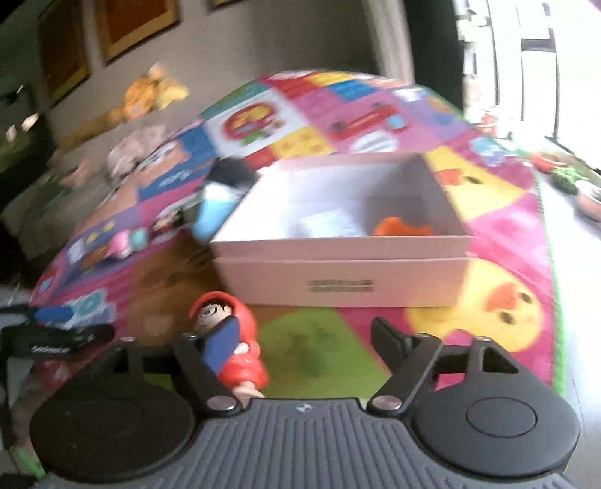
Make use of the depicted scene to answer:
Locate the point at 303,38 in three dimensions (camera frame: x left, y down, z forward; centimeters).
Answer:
(0.2, -109.0, 112.0)

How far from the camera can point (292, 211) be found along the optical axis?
37.0cm

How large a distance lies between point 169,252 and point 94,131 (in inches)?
70.54

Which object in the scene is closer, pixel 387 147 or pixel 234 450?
pixel 234 450

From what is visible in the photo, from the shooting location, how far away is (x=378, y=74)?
2.920 ft

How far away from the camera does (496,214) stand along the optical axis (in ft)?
0.964

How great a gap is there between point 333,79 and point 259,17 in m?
0.973

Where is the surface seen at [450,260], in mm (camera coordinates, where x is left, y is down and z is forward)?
(-103, 4, 178)

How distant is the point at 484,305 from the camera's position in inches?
7.72

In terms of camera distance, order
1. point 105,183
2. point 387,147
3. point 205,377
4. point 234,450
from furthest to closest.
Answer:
1. point 105,183
2. point 387,147
3. point 205,377
4. point 234,450

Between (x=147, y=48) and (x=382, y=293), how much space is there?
1.928m

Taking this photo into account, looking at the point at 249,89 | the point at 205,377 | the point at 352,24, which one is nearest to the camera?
the point at 205,377

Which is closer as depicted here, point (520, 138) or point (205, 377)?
point (205, 377)

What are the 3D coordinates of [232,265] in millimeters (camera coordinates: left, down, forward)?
(57, 9, 220)

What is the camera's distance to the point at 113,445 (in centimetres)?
3.5

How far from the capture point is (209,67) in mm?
1251

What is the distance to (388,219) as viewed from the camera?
262mm

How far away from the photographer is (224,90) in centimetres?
118.3

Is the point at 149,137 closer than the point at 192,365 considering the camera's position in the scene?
No

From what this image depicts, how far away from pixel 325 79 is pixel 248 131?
25.0cm

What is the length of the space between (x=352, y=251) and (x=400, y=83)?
0.588 meters

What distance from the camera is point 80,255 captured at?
0.404 metres

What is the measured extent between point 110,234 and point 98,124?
157.2cm
